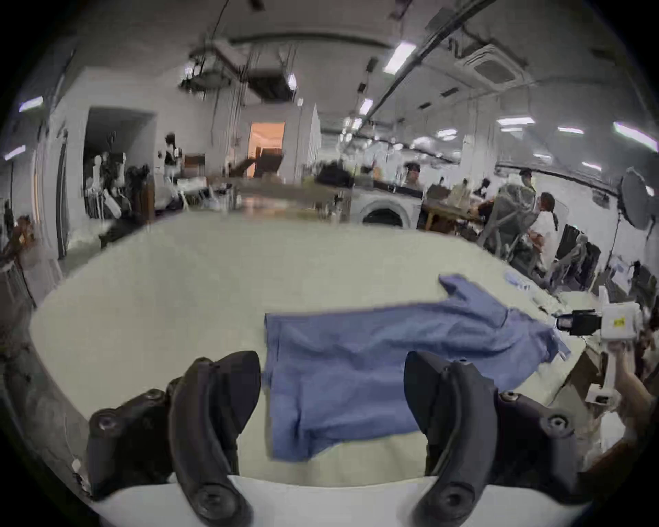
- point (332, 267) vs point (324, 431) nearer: point (324, 431)
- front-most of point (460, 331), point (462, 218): point (460, 331)
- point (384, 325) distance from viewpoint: 351mm
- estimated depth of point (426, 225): 1559mm
